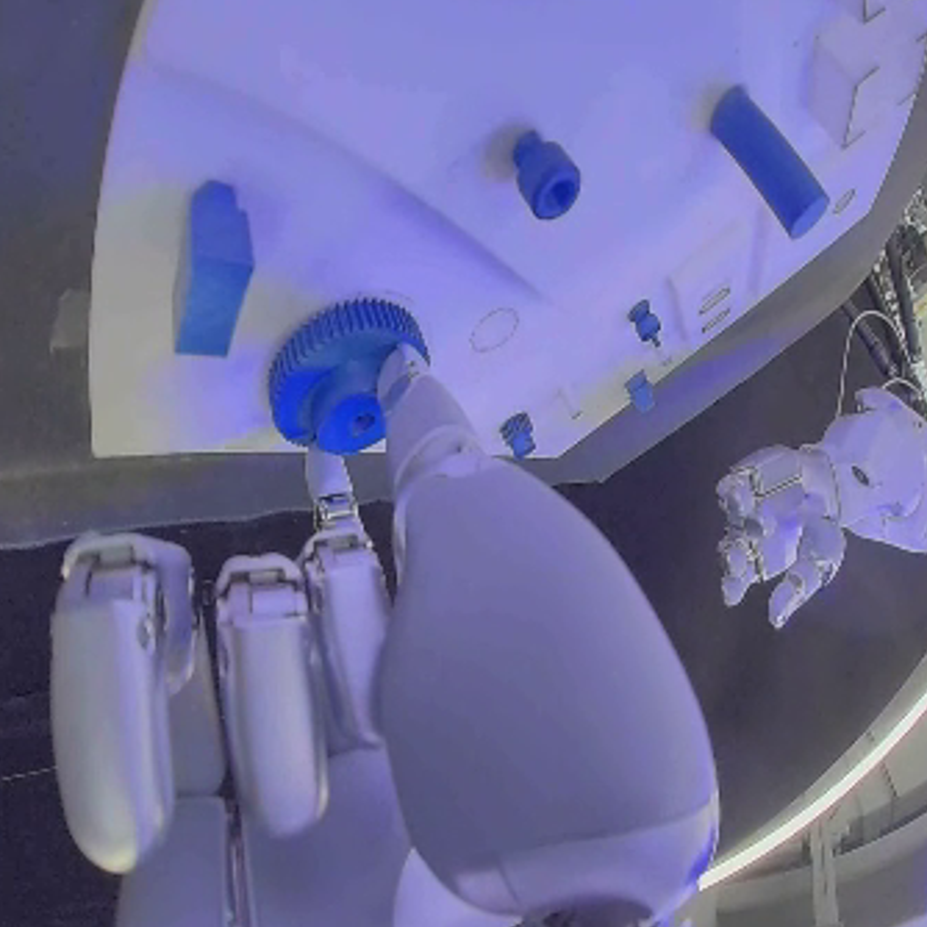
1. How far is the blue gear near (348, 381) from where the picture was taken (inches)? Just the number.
4.6
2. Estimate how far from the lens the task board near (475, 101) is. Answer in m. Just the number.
0.059
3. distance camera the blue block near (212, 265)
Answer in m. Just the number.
0.054
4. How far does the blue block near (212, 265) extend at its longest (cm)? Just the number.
3.2
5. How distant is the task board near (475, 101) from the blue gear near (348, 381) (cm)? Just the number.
7.7
